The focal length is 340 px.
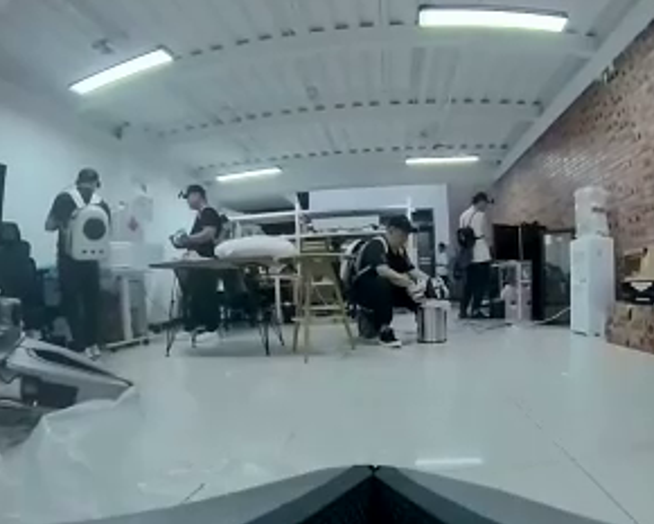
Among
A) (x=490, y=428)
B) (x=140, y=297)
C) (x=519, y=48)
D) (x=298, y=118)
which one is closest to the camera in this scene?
(x=490, y=428)

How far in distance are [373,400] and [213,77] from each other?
3.904 metres

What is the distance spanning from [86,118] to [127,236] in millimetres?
1642

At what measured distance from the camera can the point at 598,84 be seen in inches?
96.56

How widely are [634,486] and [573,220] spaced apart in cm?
345.8

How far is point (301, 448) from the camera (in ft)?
3.015

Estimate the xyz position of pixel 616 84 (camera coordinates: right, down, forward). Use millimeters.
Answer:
(2401, -1637, 2191)

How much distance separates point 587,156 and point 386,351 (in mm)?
2793

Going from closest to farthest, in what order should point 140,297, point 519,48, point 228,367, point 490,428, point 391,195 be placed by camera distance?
1. point 490,428
2. point 228,367
3. point 519,48
4. point 140,297
5. point 391,195

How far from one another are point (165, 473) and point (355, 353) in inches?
68.30

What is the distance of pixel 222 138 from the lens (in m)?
5.110

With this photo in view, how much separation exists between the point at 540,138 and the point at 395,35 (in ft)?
7.826

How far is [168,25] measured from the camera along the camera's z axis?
9.112 ft

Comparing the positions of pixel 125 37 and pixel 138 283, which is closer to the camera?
pixel 125 37

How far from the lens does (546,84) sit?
11.222ft

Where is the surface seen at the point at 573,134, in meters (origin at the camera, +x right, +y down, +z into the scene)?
(2.562, -1.453, 3.017)

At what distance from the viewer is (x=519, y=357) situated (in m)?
1.798

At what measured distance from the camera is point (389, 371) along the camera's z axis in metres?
1.783

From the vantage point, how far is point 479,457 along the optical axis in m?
0.744

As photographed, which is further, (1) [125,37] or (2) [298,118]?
(2) [298,118]

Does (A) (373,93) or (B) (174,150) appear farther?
(B) (174,150)

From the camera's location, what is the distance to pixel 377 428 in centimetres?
102.8

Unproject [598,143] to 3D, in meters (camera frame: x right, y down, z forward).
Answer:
(2.494, -1.211, 2.575)
